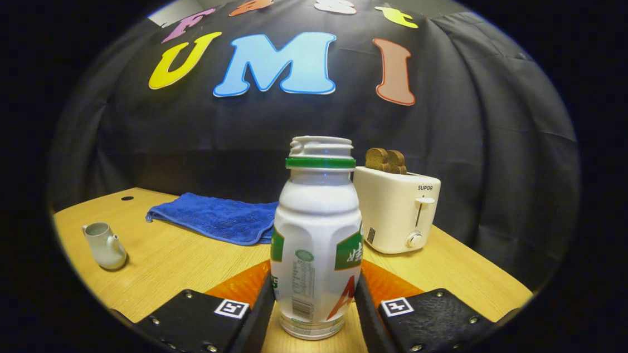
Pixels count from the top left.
- Check whether the distance from the camera to the bottle at pixel (317, 240) exceeds 0.1 m.
Options: No | Yes
- No
- I want to know how far the bottle at pixel (317, 240) is from point (419, 217).
Options: 0.270 m | 0.121 m | 0.404 m | 0.181 m
- 0.270 m
- Which is more close to camera, point (247, 116) or point (295, 200)?
Options: point (295, 200) | point (247, 116)
- point (295, 200)
- From where the camera sits, does point (419, 217) lie nearer than point (179, 269)?
Options: No | Yes
- No
- i need the depth for point (196, 242)
Options: 0.265 m | 0.134 m | 0.523 m
- 0.265 m
